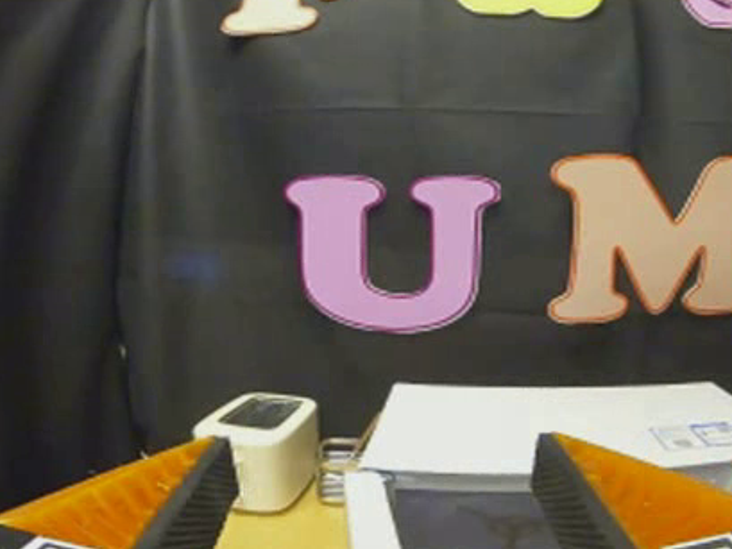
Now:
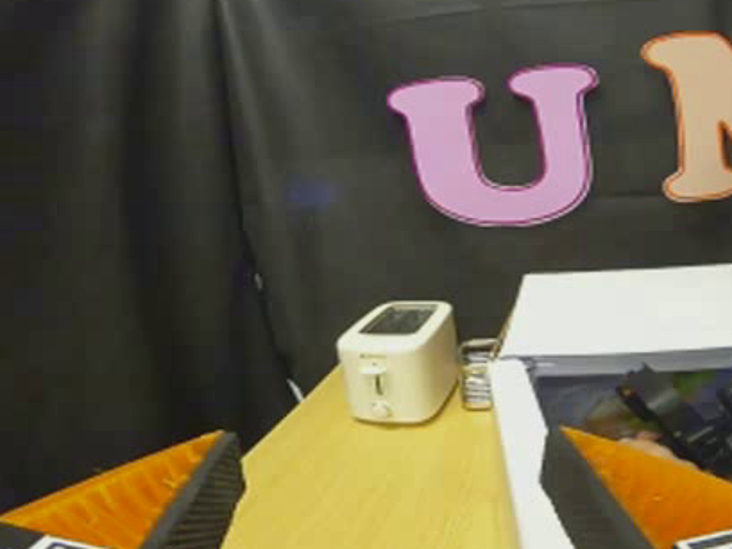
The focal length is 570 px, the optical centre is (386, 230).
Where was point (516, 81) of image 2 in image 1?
[418, 187]
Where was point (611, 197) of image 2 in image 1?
[493, 313]
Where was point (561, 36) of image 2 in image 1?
[474, 145]
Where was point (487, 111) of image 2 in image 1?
[383, 215]
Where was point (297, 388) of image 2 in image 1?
hidden
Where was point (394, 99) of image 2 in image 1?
[292, 190]
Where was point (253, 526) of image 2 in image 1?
out of view
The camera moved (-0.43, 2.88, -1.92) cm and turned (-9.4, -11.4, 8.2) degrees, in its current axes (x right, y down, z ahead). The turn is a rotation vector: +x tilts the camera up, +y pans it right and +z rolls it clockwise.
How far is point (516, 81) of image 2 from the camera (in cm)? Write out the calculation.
Match in image 1: (418, 187)
Lens distortion: too large to triangulate
Depth ≈ 80.8 cm
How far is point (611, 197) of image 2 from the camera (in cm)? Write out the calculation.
Match in image 1: (493, 313)
Lens distortion: too large to triangulate
Depth ≈ 81.2 cm
